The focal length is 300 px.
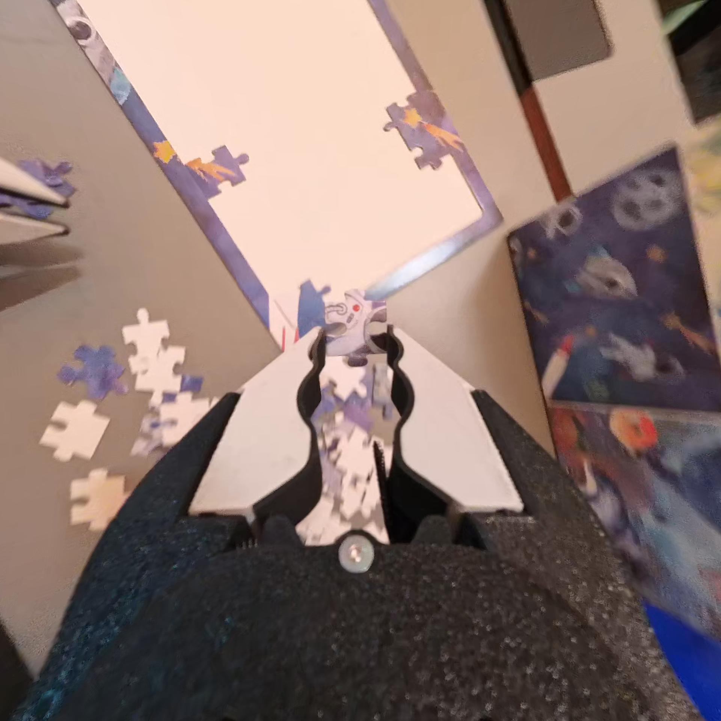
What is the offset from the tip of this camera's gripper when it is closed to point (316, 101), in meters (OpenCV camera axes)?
(-0.033, -0.181, 0.077)

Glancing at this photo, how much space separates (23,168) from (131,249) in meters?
0.077

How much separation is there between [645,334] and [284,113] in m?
0.291

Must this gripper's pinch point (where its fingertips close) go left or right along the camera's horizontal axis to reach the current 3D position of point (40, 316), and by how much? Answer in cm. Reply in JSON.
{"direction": "left", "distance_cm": 20.6}

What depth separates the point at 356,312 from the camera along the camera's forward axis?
0.503 feet

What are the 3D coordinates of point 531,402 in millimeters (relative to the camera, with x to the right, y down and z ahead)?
(150, 37, 265)

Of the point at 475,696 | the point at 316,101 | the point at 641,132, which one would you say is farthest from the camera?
the point at 641,132

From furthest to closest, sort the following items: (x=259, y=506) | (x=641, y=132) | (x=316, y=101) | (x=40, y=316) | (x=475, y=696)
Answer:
(x=641, y=132) > (x=316, y=101) > (x=40, y=316) > (x=259, y=506) > (x=475, y=696)

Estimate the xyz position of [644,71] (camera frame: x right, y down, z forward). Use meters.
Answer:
(0.268, -0.273, 0.286)

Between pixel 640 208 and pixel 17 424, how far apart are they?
0.405m

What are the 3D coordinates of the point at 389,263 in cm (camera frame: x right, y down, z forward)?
(2.3, -7.7, 24.1)

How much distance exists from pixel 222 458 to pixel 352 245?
0.654 feet

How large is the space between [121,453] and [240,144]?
0.232m

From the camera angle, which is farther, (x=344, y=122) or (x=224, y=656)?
(x=344, y=122)

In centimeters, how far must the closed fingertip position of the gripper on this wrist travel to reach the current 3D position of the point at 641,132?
35.9

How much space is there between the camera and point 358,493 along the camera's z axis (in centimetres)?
23.5

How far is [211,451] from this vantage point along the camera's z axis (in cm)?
7.4

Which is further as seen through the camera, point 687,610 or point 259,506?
point 687,610

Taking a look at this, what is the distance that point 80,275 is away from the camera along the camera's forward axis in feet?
0.657

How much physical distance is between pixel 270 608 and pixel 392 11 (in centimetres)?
37.1

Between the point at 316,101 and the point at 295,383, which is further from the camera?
the point at 316,101

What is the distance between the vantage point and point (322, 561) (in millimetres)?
50

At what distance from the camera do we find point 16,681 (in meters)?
0.188

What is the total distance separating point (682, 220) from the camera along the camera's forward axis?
163mm

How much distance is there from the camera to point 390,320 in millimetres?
241

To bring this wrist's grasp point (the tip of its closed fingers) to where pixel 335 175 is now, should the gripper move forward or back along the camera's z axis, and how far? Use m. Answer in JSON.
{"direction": "forward", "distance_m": 0.080}

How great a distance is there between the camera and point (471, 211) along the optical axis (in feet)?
0.833
